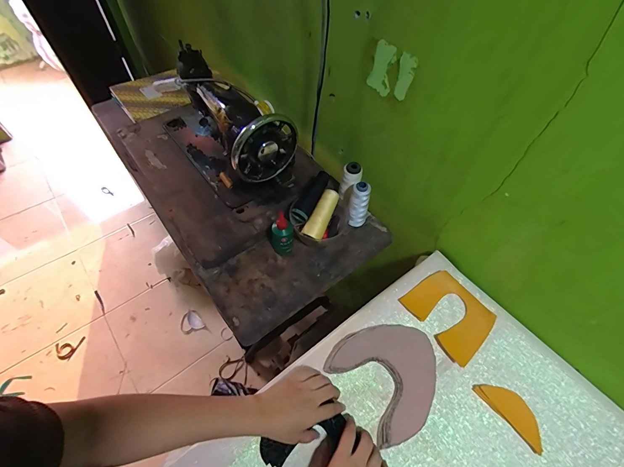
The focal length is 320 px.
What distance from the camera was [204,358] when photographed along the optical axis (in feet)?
3.997

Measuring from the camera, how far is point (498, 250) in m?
0.549

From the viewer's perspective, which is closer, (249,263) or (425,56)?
(425,56)

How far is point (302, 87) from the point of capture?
78.6cm

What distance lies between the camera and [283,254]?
2.146 feet

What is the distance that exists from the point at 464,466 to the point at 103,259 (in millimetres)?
1555

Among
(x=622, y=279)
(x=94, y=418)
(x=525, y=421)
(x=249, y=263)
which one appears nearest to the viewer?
(x=94, y=418)

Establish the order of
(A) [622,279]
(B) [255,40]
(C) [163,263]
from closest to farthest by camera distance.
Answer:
(A) [622,279] → (B) [255,40] → (C) [163,263]

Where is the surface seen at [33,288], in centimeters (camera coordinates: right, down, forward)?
(-119.5, 23.5, 135.7)

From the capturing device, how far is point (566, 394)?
514 mm

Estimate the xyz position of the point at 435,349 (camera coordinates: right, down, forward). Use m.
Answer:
(0.217, 0.204, 0.554)

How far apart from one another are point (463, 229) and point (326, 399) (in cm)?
38.7

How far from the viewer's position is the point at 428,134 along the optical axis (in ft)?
1.822

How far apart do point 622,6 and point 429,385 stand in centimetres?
52.1

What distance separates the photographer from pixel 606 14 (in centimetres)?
30.7

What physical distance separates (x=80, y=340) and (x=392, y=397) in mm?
1275

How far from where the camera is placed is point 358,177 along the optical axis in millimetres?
656

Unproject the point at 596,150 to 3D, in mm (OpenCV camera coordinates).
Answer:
(330, -96, 367)

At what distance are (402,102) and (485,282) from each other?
37.8 centimetres

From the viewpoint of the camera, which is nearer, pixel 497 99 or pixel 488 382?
pixel 497 99

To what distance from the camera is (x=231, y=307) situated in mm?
590

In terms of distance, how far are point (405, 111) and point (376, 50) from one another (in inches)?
4.53

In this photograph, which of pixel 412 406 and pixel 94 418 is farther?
pixel 412 406
